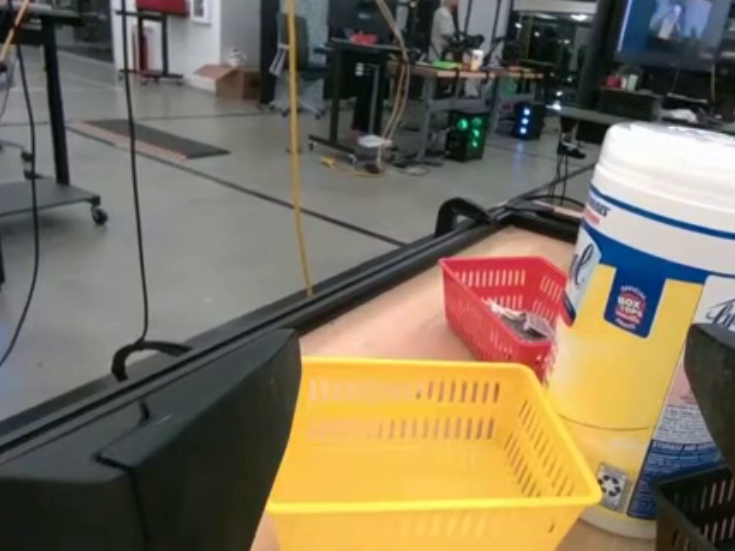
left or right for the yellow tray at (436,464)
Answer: left
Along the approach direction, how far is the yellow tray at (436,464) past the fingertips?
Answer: 16.8 centimeters
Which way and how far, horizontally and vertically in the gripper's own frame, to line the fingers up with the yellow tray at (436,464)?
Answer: 1.2 centimeters to the left, then 17.6 centimeters down
